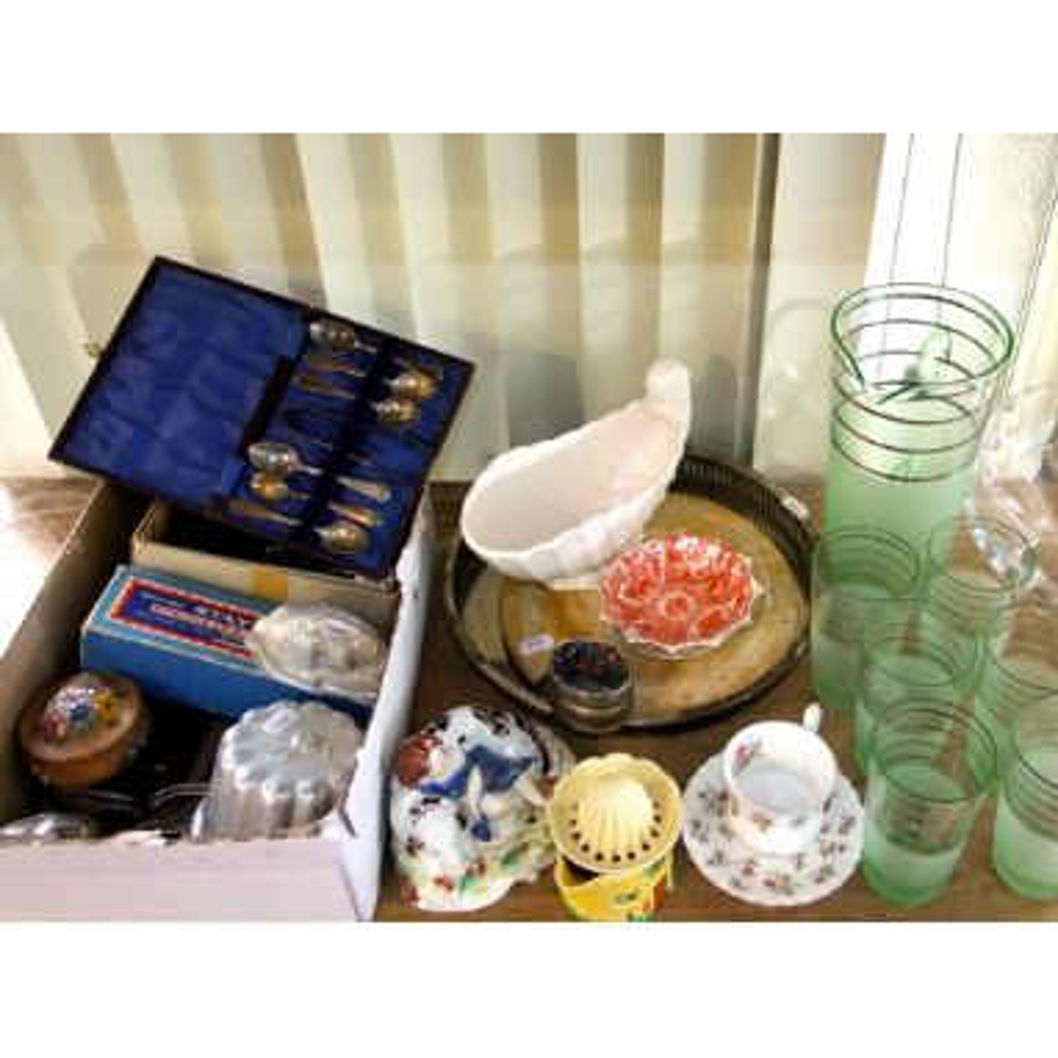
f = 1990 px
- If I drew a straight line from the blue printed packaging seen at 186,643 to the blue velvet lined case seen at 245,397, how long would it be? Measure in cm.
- 20 cm
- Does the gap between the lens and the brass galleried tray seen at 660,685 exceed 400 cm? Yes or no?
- no
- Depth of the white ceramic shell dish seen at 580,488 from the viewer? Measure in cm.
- 168 cm
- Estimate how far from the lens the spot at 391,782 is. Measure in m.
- 1.44 m
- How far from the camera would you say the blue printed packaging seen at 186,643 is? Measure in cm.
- 148 cm
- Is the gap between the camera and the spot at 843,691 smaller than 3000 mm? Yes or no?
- yes
